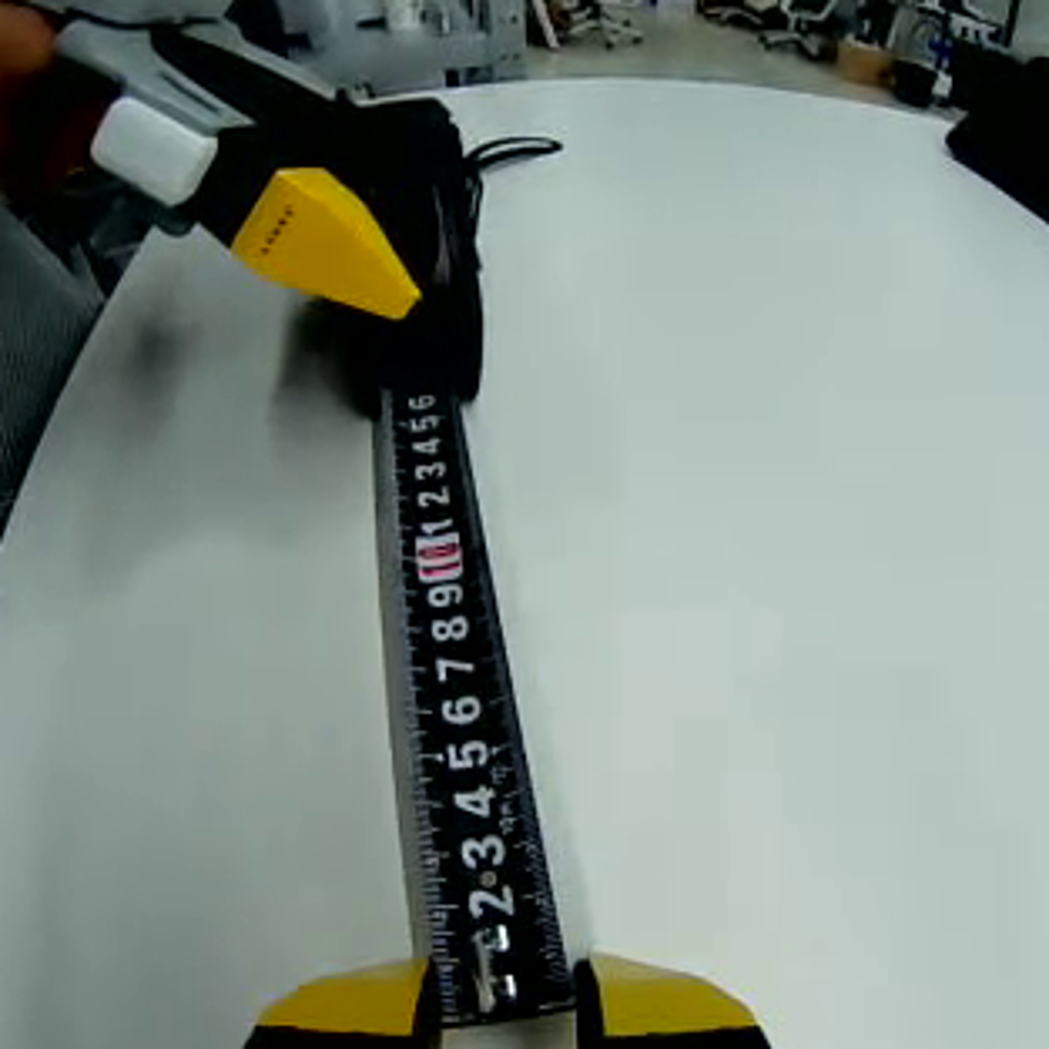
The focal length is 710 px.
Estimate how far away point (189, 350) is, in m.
0.246
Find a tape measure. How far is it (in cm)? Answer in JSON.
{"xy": [470, 826], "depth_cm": 12.7}
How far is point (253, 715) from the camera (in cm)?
15.9
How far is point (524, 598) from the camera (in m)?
0.172
